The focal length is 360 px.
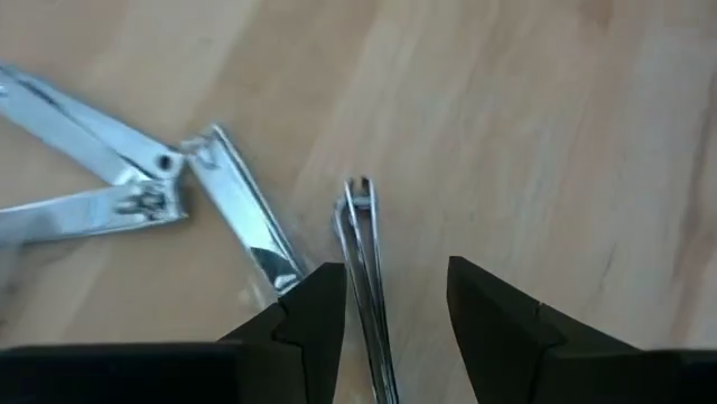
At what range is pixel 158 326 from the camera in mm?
122

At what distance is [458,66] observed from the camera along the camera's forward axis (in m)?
0.157

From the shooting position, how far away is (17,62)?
14.6cm

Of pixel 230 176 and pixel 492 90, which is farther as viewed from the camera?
pixel 492 90

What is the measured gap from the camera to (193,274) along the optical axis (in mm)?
127

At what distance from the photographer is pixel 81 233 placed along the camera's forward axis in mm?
123

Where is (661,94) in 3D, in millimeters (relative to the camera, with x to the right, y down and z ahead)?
(133, -49, 159)

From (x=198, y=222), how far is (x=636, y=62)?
0.655ft

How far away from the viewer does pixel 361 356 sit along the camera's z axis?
0.122 m

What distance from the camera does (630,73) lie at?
6.32 inches

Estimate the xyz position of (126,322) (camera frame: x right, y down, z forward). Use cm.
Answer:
(-8.0, 3.9, 12.2)

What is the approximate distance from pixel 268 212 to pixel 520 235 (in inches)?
3.72

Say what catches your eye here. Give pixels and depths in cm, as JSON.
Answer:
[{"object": "silver metal nail clipper", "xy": [242, 225], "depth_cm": 12.7}]

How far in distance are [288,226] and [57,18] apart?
13.5cm

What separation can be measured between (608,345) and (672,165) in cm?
13.3

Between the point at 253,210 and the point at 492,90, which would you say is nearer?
the point at 253,210

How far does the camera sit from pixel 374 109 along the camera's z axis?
149mm

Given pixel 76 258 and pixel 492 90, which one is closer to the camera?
pixel 76 258
